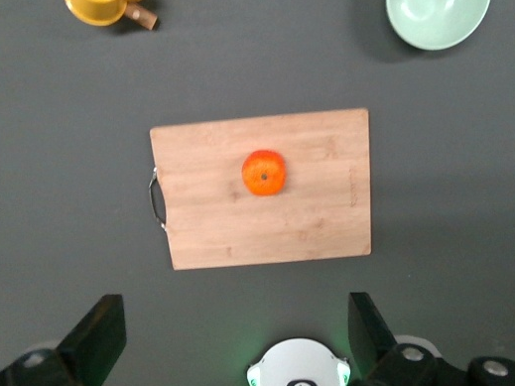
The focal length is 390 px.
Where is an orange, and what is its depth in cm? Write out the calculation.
Location: (264, 166)
Edge pixels: (242, 172), (286, 172)
Apparent size = 286 − 242 = 44 px
Physical size ≈ 6.2 cm
Depth = focal length × physical size / apparent size = 390 × 6.2 / 44 = 55.0 cm
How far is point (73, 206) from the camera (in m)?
0.627
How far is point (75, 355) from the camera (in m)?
0.114
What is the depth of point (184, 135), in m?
0.584
